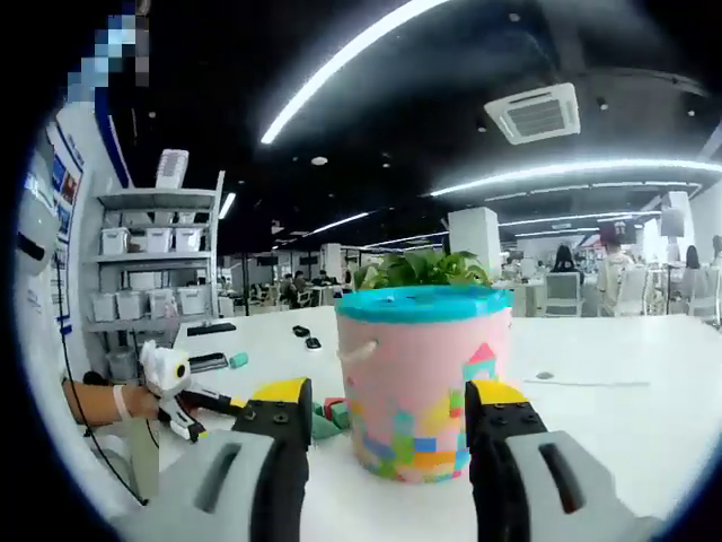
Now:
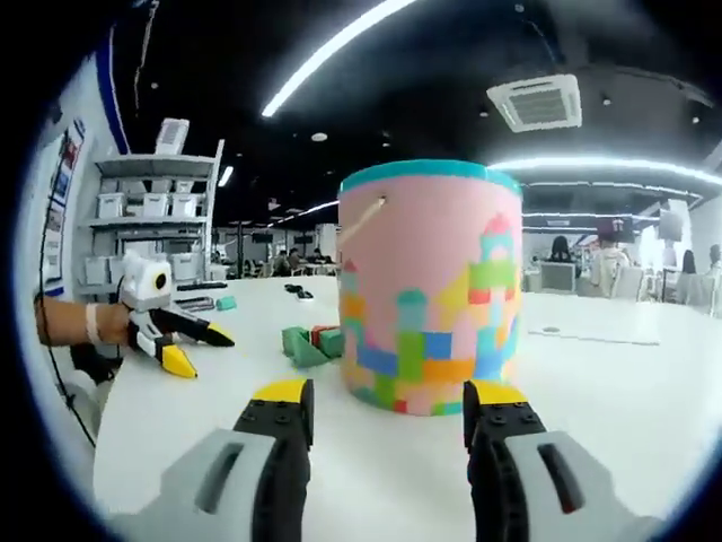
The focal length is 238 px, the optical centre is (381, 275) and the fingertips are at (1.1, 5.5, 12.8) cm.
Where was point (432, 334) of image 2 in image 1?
[420, 439]
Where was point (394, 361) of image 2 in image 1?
[391, 451]
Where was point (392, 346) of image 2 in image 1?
[388, 442]
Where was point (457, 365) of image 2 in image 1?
[442, 455]
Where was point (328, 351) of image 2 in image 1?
[339, 423]
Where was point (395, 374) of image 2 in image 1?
[393, 458]
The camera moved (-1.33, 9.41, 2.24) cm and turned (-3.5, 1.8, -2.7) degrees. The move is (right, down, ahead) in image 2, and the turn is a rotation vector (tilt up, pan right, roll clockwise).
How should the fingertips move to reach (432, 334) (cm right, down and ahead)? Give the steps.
In image 1: (420, 439)
Lens distortion: too large to triangulate
Estimated depth ≈ 16.2 cm
Right of the camera ≈ 3.6 cm
Down from the camera ≈ 4.2 cm
From the fingertips = (right, down, depth) - fingertips = (3.6, 4.2, 16.2) - (1.1, 5.5, 12.8) = (2.5, -1.3, 3.4) cm
Would the fingertips close on that exact spot? no
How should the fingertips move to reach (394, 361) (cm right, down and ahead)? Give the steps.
In image 1: (391, 451)
Lens distortion: too large to triangulate
Estimated depth ≈ 17.1 cm
Right of the camera ≈ 1.0 cm
Down from the camera ≈ 6.5 cm
From the fingertips = (right, down, depth) - fingertips = (1.0, 6.5, 17.1) - (1.1, 5.5, 12.8) = (-0.1, 1.0, 4.3) cm
Would the fingertips close on that exact spot? no
